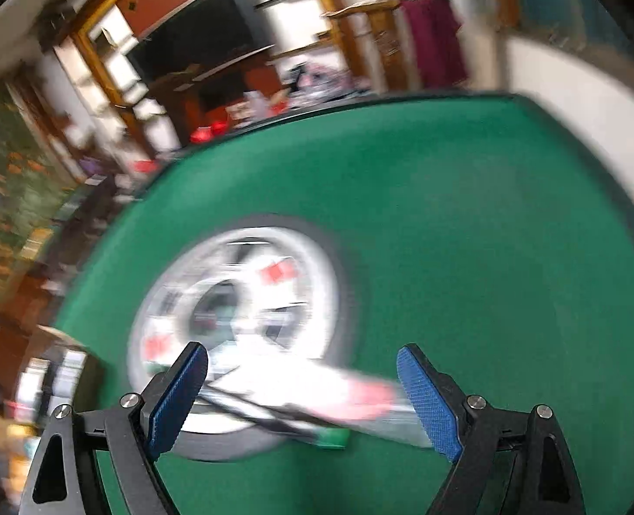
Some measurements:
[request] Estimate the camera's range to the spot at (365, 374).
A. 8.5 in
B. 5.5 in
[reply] B
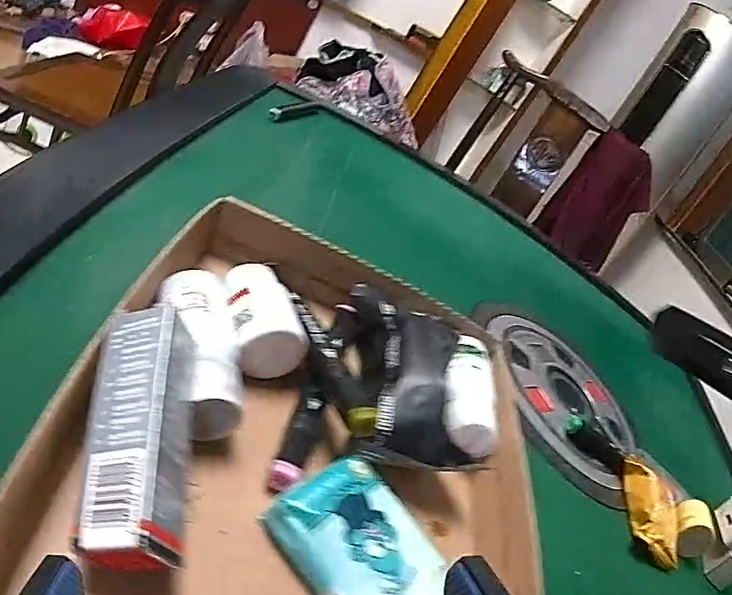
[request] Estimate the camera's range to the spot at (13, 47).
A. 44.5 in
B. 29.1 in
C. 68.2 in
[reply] C
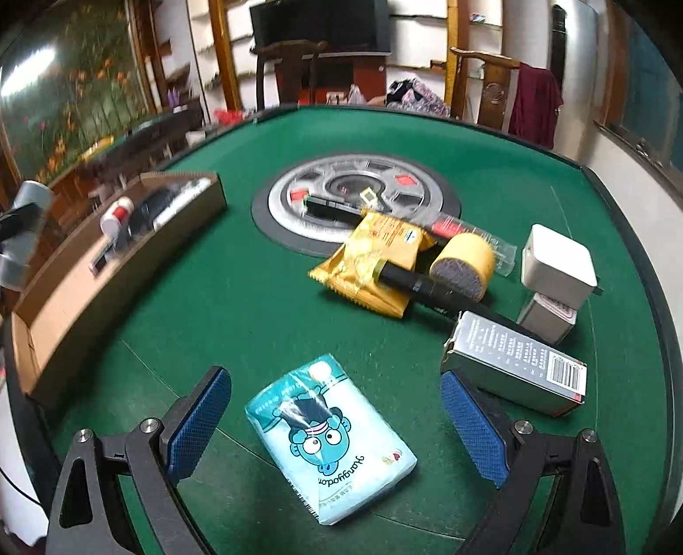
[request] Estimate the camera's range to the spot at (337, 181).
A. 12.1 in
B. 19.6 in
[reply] A
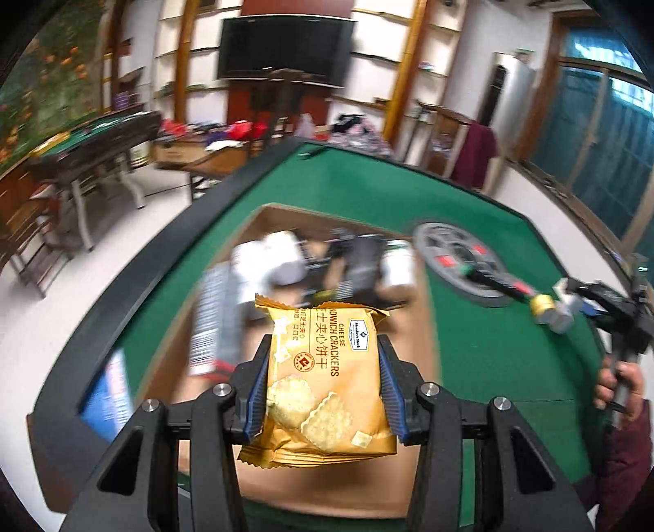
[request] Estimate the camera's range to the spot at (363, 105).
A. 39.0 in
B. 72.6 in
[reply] B
